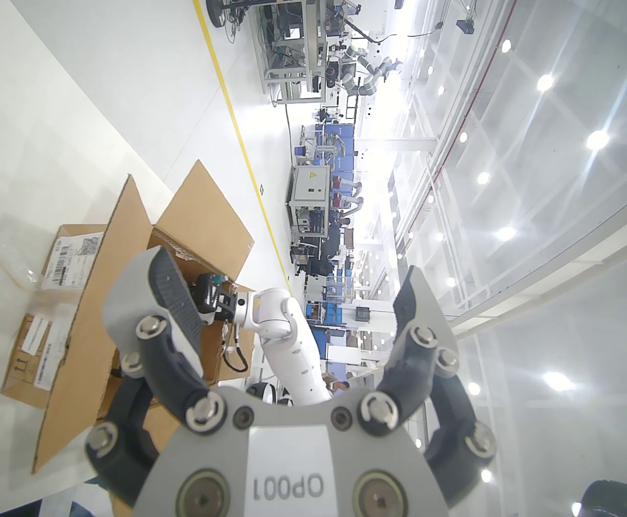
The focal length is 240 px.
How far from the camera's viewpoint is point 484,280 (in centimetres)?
420.2

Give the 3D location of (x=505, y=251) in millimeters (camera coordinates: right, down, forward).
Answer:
(3405, -52, 3696)

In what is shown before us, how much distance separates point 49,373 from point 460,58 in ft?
22.43

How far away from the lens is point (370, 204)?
6.84 meters

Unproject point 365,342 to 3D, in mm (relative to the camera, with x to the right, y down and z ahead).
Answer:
(2006, 2616, 6938)

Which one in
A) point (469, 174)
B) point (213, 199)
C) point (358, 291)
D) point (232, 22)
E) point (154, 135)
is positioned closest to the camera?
point (213, 199)

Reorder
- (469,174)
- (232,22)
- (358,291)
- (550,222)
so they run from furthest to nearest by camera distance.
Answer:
(358,291), (469,174), (550,222), (232,22)

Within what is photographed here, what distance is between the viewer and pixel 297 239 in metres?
5.77

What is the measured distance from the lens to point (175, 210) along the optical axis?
1.090 feet

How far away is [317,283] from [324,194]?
2.81 metres

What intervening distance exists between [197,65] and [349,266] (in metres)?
5.85

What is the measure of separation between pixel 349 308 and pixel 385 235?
2.35 metres

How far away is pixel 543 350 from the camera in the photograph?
2.94 meters

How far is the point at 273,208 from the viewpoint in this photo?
383.1cm

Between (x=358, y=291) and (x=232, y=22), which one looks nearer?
(x=232, y=22)

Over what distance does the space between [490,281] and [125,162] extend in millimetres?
5245

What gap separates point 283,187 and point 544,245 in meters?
4.07

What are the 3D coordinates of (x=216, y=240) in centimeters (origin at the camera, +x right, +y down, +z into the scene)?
(-15.7, -2.8, 45.2)

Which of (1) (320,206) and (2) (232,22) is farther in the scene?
(1) (320,206)

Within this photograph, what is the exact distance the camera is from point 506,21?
3160 mm

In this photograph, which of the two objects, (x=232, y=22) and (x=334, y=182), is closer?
(x=232, y=22)

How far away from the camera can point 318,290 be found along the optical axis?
6.84m

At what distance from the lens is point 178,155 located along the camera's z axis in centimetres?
151.3
